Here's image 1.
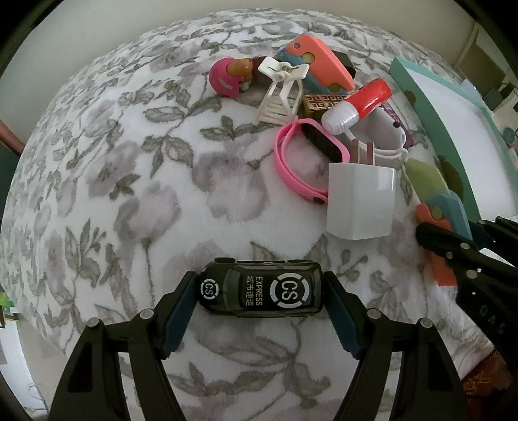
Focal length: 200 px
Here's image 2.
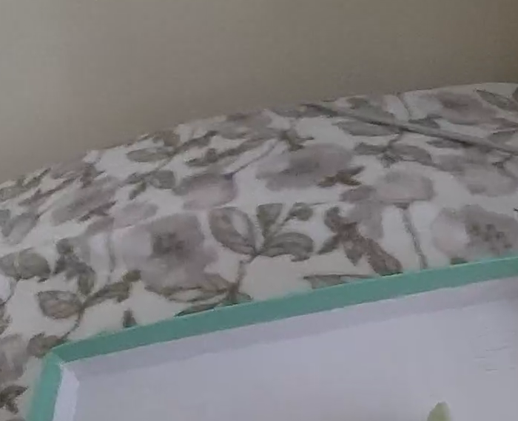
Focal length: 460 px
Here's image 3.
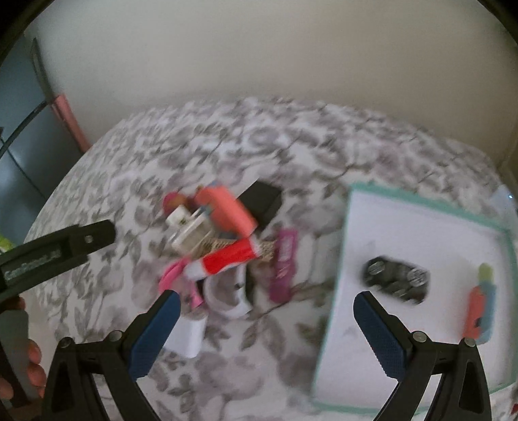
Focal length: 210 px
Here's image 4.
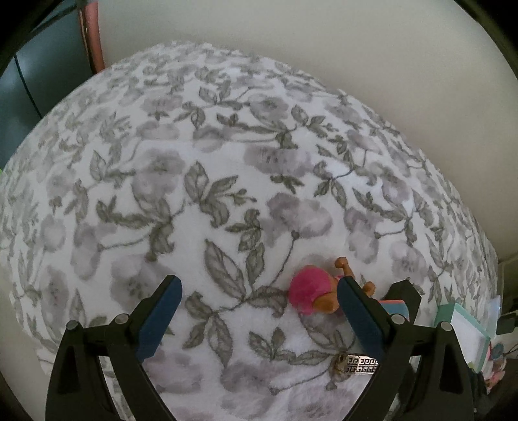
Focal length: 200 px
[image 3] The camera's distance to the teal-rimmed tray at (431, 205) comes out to twenty centimetres.
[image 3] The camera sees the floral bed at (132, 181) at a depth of thirty-six centimetres.
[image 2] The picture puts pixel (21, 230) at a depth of forty-two centimetres.
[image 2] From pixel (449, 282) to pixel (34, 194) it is forty-four centimetres.
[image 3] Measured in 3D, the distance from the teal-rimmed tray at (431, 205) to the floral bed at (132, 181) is forty-nine centimetres.
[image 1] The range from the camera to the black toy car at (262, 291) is nine centimetres.
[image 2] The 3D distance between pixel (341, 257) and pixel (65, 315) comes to twenty centimetres.
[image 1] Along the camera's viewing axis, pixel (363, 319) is seven centimetres out.
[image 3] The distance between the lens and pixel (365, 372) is twelve centimetres.
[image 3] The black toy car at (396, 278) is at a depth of fifteen centimetres.
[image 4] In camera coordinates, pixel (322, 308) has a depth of thirteen centimetres.
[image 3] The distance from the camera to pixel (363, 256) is twenty centimetres.
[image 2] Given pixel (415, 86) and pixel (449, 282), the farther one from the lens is pixel (415, 86).
